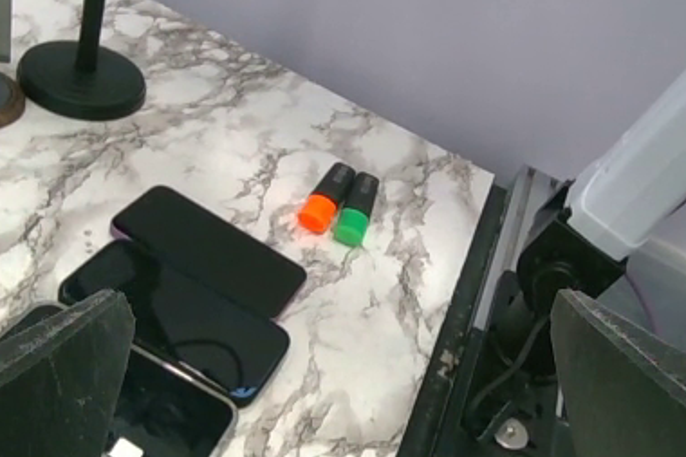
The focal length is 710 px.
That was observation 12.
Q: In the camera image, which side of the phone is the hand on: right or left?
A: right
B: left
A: A: right
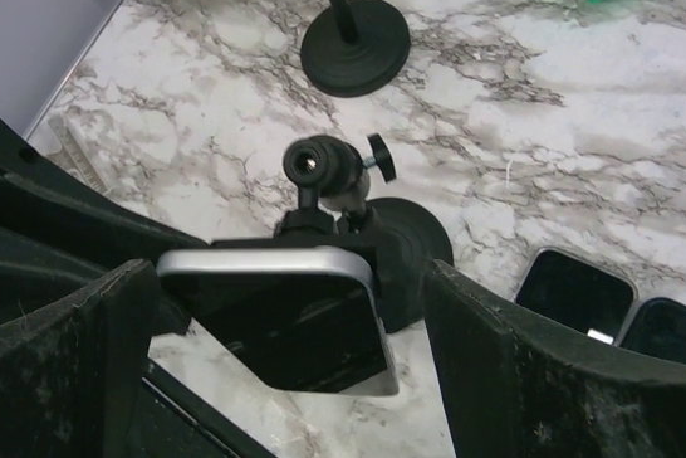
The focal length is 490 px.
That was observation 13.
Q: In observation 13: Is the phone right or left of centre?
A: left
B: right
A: B: right
